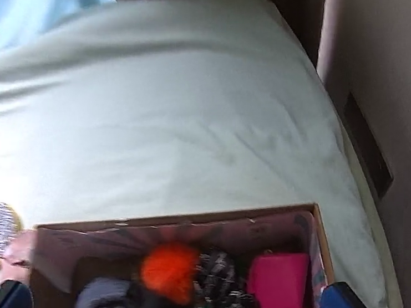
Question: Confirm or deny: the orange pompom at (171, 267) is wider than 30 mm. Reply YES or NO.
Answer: YES

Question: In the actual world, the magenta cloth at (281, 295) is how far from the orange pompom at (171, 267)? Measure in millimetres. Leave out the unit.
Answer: 116

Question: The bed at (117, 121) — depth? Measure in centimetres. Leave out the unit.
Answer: 55.2

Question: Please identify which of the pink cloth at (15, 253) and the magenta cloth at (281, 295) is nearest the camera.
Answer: magenta cloth

